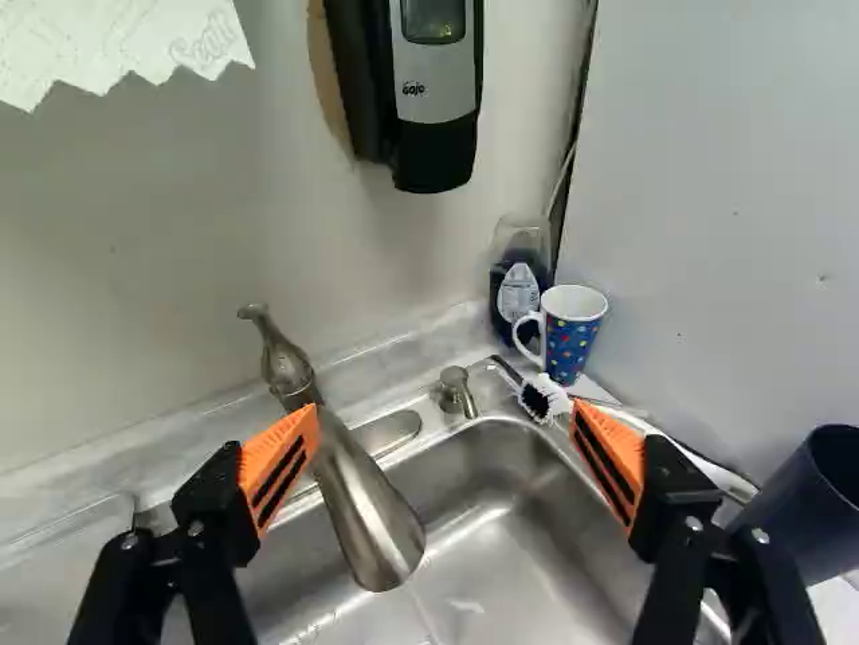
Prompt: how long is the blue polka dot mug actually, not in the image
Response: 13.6 cm

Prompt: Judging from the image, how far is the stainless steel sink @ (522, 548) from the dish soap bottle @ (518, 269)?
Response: 44.4 cm

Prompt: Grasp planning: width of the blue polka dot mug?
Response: 9.4 cm

